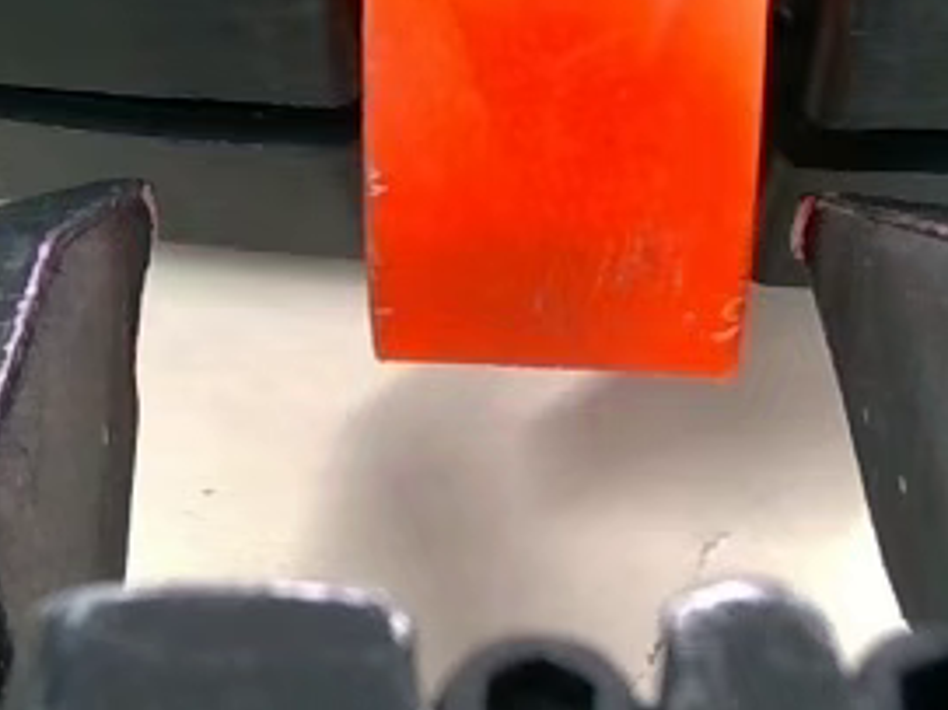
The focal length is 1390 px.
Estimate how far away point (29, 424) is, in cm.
7.0
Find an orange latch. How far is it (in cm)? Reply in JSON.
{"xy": [550, 110], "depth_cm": 9.6}
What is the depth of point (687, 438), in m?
0.135
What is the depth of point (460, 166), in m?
0.098
